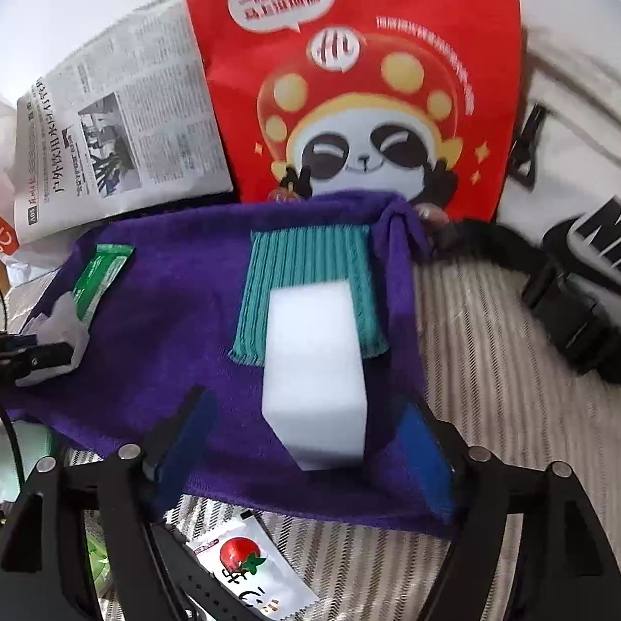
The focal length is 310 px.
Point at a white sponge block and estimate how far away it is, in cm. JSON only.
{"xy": [316, 364], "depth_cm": 9.0}
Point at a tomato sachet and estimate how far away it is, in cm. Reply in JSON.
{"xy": [248, 570], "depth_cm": 11.0}
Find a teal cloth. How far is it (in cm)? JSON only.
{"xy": [303, 258], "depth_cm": 21.6}
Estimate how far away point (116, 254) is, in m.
0.28
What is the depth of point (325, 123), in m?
0.19
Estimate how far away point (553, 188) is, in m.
0.15
